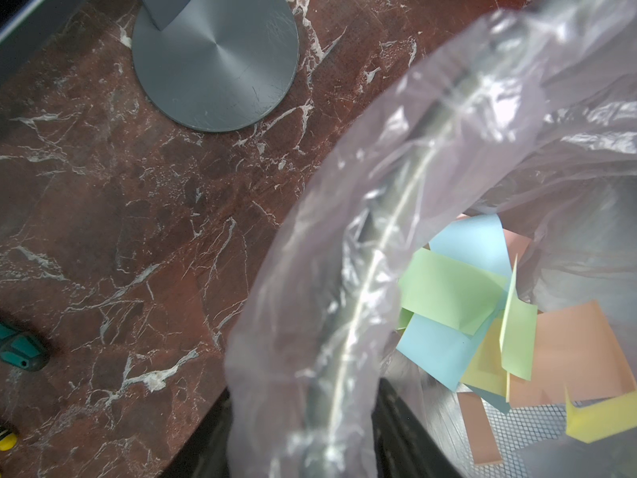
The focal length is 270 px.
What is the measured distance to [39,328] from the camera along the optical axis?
0.292 metres

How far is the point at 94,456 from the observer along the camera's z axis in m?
0.289

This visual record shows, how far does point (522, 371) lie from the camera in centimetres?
19.3

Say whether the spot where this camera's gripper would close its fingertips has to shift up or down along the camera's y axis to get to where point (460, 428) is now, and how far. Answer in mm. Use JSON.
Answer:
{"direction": "down", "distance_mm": 101}

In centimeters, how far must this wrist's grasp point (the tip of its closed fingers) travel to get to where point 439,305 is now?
16.7

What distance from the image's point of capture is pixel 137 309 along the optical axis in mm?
303

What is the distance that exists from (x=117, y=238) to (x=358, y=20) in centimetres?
39.3

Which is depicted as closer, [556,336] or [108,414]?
[556,336]

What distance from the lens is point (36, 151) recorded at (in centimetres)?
30.4

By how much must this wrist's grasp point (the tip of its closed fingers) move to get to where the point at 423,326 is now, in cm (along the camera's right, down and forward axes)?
(9.4, 2.1, 13.9)

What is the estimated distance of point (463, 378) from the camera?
0.218 metres

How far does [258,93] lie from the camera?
318 mm

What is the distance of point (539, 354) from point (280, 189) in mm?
274

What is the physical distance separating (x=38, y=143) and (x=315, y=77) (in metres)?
0.344

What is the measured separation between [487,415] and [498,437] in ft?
0.053

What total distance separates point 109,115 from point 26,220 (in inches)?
5.90

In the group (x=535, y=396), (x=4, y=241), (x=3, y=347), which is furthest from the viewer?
(x=4, y=241)

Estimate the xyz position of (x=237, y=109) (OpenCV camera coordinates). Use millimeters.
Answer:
(-97, -144, 315)

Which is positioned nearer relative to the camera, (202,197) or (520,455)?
(520,455)

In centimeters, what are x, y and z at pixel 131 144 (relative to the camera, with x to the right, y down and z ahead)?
(-22.6, -10.7, 31.3)

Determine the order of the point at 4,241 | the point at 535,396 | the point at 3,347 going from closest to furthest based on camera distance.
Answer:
the point at 535,396 → the point at 3,347 → the point at 4,241

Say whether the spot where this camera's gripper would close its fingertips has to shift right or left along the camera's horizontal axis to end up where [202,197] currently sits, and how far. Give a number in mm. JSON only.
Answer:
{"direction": "left", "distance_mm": 136}

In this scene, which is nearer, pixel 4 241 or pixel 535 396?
pixel 535 396

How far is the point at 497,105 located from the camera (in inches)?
2.27

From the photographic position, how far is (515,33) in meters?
0.057

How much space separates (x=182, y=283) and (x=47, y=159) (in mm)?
213

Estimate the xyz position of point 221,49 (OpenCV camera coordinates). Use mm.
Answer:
(-116, -213, 316)
